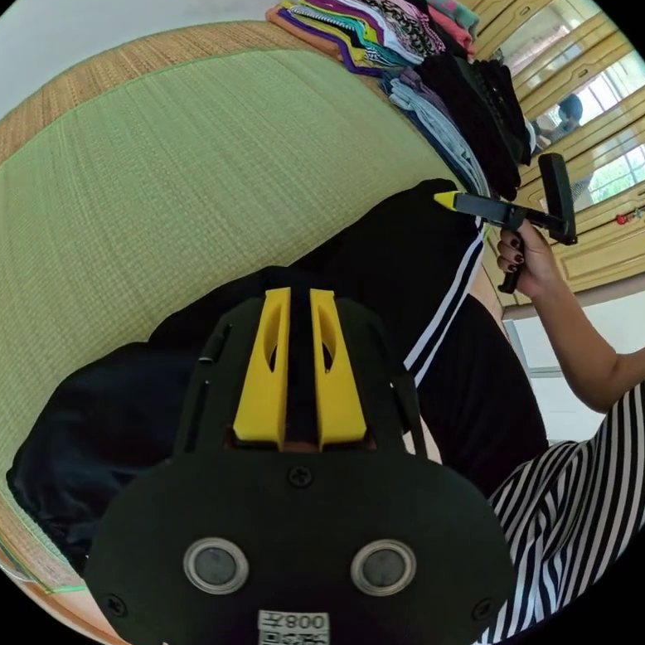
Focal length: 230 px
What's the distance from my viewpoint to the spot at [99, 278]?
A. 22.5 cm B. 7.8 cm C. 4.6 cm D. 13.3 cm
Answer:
A
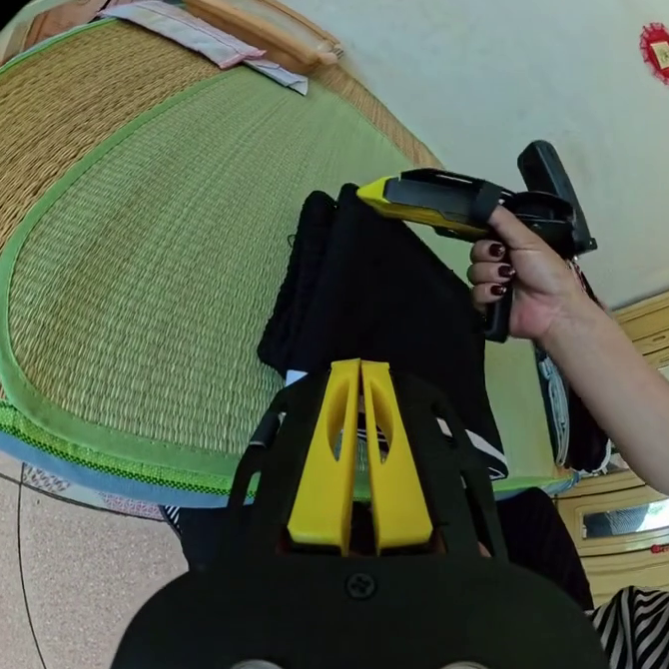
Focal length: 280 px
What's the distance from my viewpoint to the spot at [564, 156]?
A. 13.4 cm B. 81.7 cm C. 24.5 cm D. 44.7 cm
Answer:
B
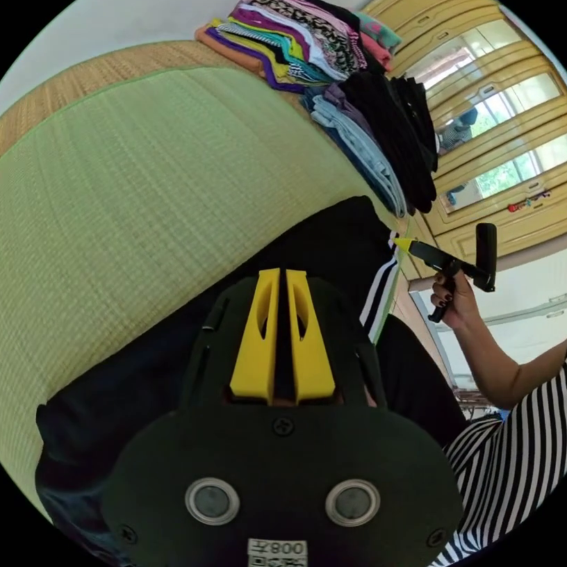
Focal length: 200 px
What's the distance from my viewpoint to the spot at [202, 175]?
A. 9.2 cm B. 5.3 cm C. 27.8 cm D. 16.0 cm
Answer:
C
